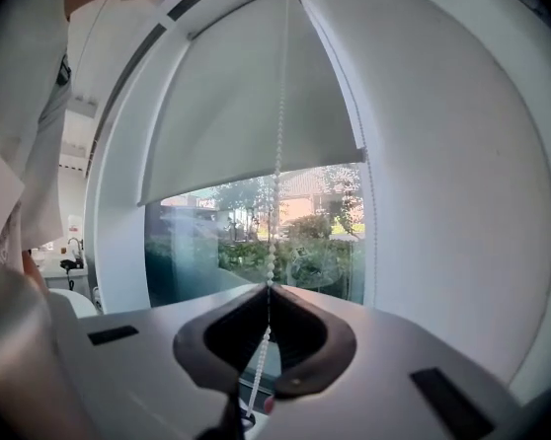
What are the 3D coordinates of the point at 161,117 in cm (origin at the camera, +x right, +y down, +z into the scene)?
(-51.4, -45.3, 48.0)

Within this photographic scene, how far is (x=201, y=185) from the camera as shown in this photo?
334mm

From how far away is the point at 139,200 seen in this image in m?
0.500

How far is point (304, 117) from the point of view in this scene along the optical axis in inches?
9.42

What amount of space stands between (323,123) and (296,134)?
5.2cm

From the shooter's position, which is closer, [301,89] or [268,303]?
[268,303]

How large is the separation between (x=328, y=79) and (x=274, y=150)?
19.3cm

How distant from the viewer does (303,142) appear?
0.787 ft

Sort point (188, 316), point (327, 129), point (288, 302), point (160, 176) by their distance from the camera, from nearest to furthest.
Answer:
point (188, 316), point (288, 302), point (327, 129), point (160, 176)

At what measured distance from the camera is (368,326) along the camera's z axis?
5.5 centimetres

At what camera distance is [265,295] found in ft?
0.323

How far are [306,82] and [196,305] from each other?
0.389 meters

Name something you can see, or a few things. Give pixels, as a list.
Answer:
- chain (275, 202)
- blind (252, 104)

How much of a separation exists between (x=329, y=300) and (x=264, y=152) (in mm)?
265

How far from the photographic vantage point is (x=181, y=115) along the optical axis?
1.327 feet

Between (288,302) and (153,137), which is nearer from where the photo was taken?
(288,302)

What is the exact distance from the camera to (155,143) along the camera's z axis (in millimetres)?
470

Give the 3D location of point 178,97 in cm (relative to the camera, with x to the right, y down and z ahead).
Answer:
(-41.0, -51.3, 43.9)
